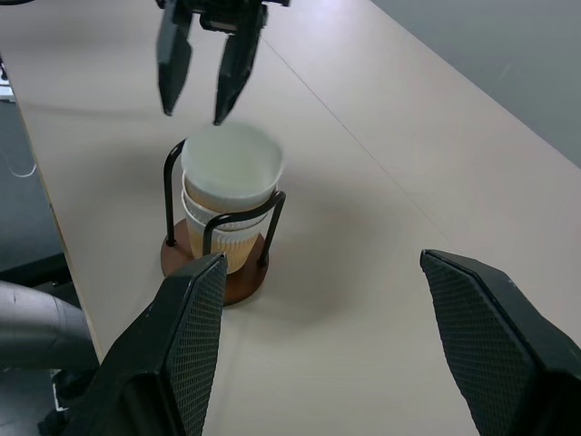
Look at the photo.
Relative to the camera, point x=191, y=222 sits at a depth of 27.5 centimetres.
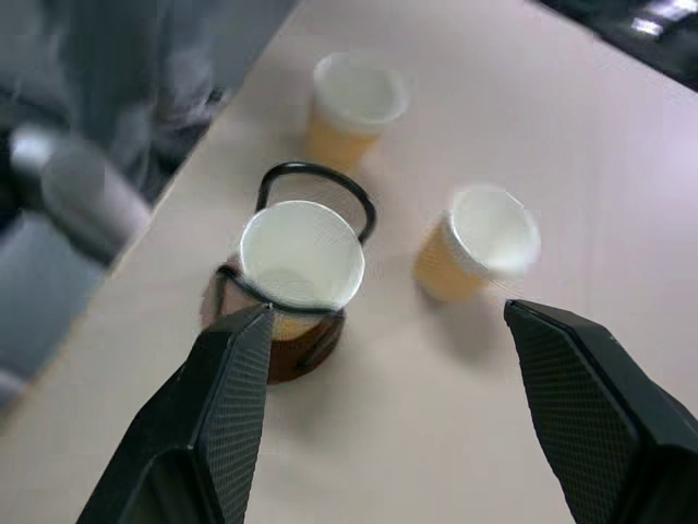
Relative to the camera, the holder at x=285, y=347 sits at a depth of 31.0 centimetres.
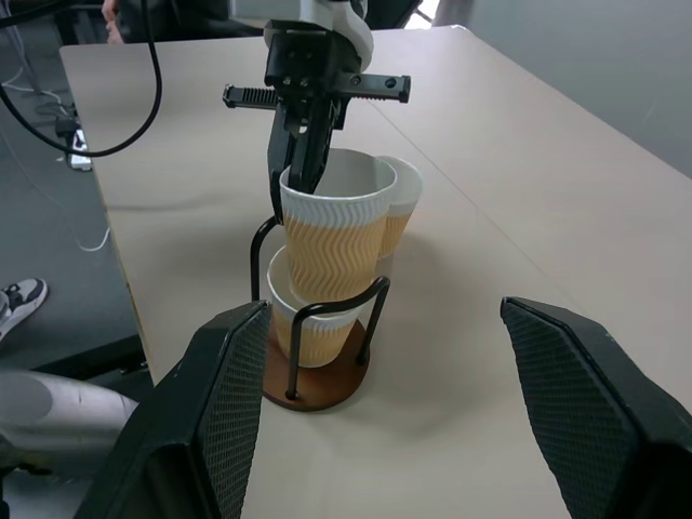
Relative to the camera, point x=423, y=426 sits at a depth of 33.9 centimetres.
